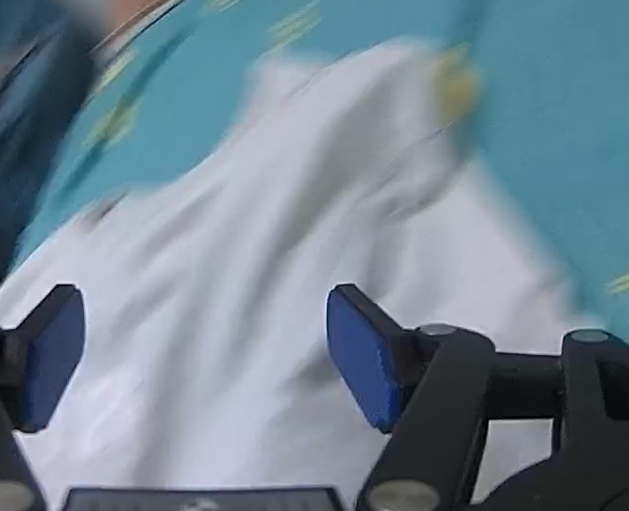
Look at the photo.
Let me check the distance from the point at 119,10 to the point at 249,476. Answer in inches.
32.0in
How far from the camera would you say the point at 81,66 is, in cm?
114.6cm
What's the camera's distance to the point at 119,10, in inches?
35.6in
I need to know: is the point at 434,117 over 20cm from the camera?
yes
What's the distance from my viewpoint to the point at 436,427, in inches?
3.0in
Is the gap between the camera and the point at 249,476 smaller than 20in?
yes
